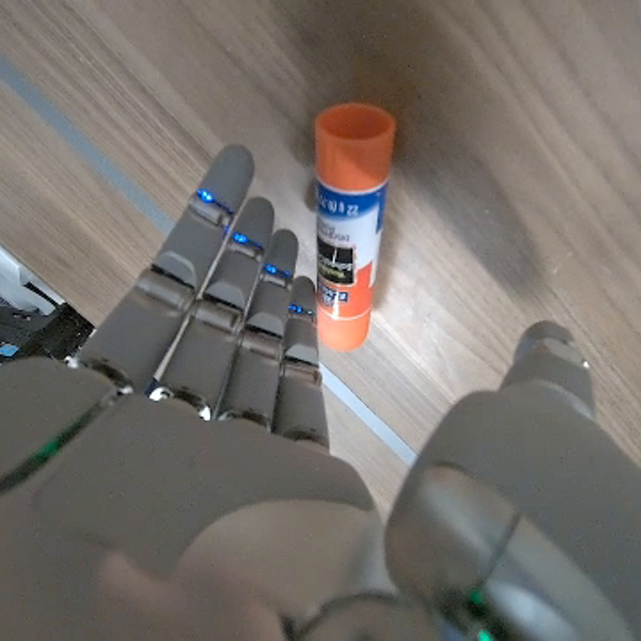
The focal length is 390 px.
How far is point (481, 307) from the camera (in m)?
0.173
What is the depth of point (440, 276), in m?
0.172
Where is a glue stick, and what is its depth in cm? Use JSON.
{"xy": [349, 225], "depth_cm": 13.8}
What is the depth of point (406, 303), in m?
0.193
